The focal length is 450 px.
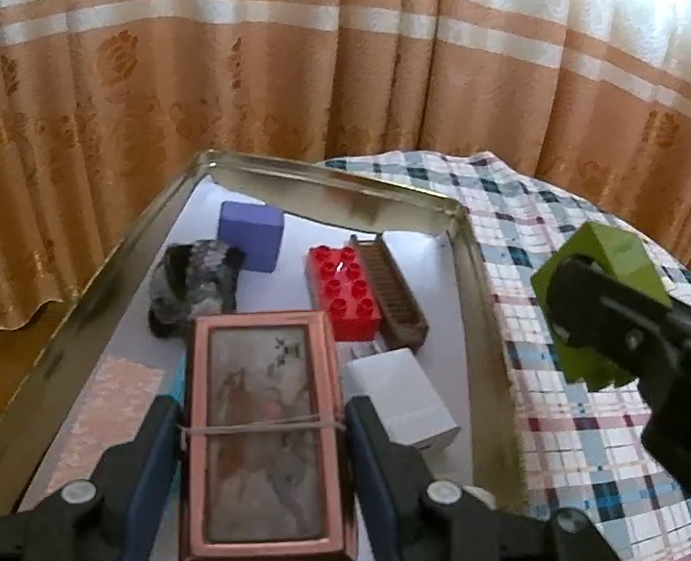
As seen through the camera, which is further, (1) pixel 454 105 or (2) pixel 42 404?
(1) pixel 454 105

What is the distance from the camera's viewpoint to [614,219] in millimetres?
447

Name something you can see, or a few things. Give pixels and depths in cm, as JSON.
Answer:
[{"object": "metal tray", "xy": [99, 299], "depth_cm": 19.2}, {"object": "pink patterned card", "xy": [116, 394], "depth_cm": 14.4}, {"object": "purple cube", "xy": [250, 234], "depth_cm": 25.8}, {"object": "copper-framed picture box", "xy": [266, 439], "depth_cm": 10.2}, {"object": "full red brick", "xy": [345, 292], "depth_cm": 25.4}, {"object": "white carton", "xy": [400, 398], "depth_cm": 19.8}]

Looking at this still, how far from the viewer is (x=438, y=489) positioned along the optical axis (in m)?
0.077

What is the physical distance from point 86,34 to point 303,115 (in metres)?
0.338

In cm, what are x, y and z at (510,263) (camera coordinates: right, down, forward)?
(13.8, -1.4, 35.5)

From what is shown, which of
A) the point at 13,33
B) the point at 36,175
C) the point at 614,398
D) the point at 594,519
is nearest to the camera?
the point at 594,519

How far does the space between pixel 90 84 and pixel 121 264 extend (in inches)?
18.95

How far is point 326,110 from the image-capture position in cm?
59.6

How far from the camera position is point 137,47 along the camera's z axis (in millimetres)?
547

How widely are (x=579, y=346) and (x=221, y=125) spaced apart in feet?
1.859

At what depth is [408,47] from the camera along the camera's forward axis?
1.780ft

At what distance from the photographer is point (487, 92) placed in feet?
1.882

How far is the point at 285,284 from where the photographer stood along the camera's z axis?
0.275 metres

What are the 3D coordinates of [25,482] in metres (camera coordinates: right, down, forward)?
(-0.125, 0.083, 0.131)

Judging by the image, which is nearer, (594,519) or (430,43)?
(594,519)

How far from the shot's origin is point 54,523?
5.5 cm

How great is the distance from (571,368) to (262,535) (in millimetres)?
98
